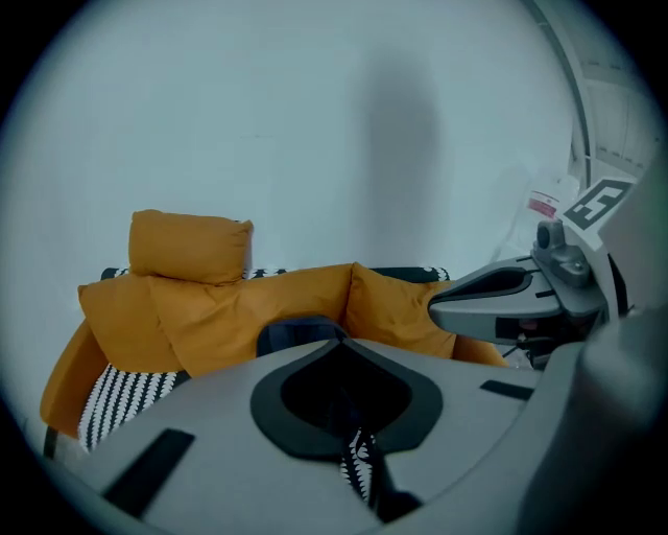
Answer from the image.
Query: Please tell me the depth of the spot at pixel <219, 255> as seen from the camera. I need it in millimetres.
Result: 345
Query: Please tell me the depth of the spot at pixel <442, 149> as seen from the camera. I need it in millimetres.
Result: 389
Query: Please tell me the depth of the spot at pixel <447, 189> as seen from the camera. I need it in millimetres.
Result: 465
